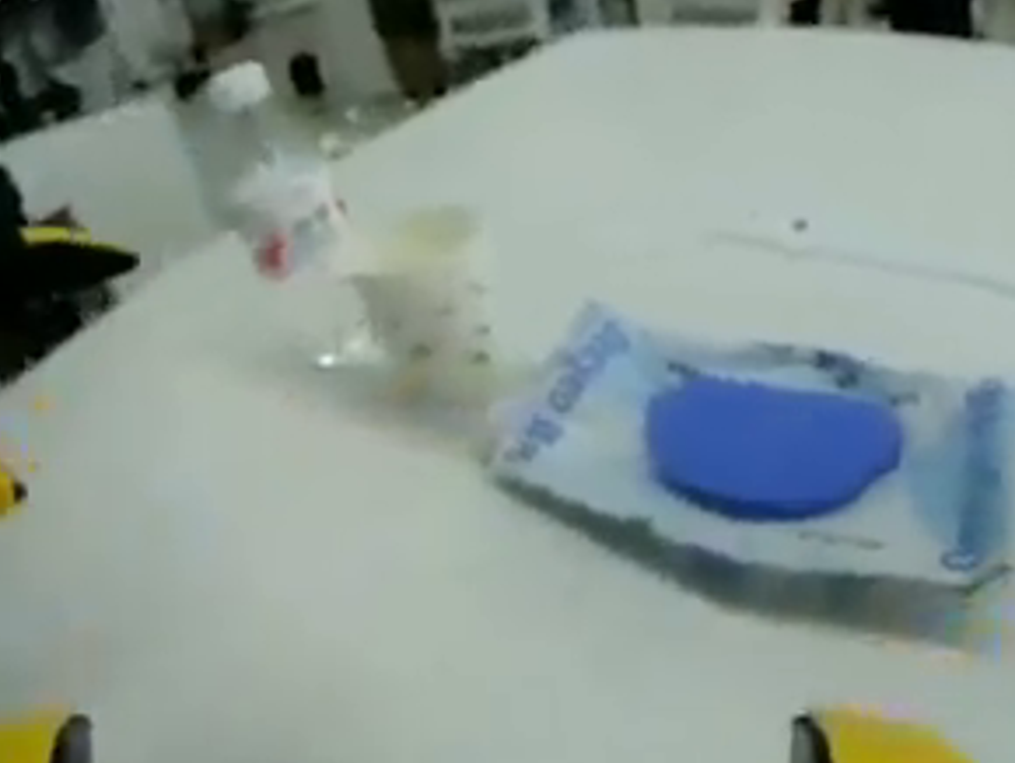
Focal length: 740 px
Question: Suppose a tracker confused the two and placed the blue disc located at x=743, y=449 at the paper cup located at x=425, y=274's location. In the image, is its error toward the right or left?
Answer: left

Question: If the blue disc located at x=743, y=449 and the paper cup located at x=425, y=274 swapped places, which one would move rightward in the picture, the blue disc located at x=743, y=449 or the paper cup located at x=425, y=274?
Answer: the paper cup

